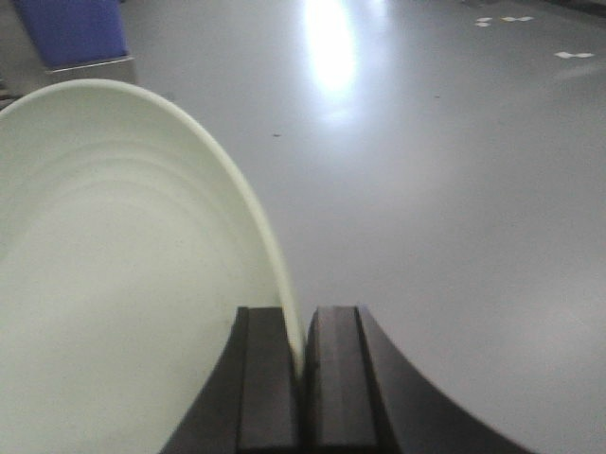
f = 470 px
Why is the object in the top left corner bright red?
It isn't red; it's blue.
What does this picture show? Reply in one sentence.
A dark gripper at the bottom edge is at the rim of a pale, round, plate-like object, above a shiny grey surface with a blue object in the top left corner.
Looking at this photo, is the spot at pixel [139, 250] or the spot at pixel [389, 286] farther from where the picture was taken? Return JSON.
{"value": "spot at pixel [389, 286]"}
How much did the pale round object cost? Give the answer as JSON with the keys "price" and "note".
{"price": null, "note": "The price can't be told from the photo."}
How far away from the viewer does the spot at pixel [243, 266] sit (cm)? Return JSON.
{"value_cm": 13.5}
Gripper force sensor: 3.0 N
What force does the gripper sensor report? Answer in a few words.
3.0 N
